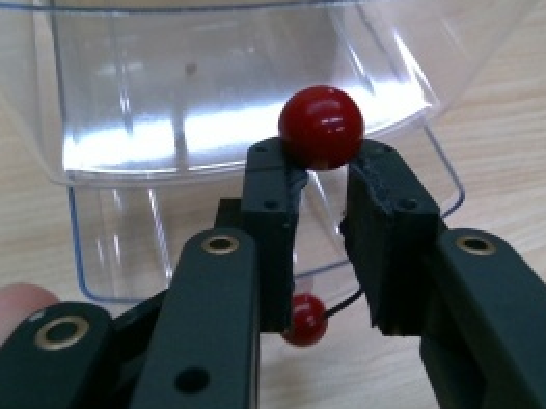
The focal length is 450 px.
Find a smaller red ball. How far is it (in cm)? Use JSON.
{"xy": [308, 318], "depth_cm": 12.9}
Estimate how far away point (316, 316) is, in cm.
13.0
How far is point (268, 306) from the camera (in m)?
0.08
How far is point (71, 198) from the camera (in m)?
0.21
